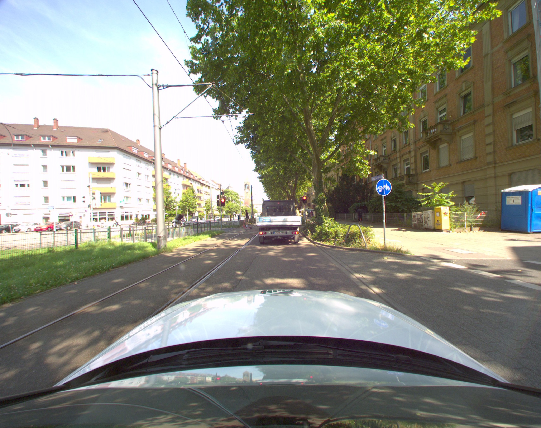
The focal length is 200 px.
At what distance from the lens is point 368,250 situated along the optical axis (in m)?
7.20

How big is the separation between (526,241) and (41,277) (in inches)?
594

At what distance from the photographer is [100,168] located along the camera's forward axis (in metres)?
42.6

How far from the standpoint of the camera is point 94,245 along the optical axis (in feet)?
31.5

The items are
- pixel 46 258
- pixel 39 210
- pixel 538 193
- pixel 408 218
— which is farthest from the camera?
pixel 39 210

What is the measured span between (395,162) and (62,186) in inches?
2230

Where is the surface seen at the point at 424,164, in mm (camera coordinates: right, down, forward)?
(15587, -4899, 21061)

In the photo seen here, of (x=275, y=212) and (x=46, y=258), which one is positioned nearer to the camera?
(x=46, y=258)

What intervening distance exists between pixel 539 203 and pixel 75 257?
1940cm

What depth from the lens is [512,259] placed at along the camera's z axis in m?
5.53

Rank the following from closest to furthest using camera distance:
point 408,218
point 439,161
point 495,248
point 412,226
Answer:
1. point 495,248
2. point 412,226
3. point 408,218
4. point 439,161

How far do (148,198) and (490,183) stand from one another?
58.1 m

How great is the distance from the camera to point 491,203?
14203mm

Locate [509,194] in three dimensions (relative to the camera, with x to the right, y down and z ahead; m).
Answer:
(11.79, -0.92, 10.15)

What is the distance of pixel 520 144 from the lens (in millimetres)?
12388

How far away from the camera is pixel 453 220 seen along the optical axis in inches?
494

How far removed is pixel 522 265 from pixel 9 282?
11.9 m

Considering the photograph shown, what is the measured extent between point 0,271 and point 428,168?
94.5ft

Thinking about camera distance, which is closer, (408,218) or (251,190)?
(408,218)

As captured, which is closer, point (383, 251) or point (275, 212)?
point (383, 251)

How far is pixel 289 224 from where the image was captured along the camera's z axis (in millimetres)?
9281

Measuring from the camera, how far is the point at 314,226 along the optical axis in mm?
12928

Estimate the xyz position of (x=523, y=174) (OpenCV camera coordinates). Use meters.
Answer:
(15.43, -2.35, 12.52)
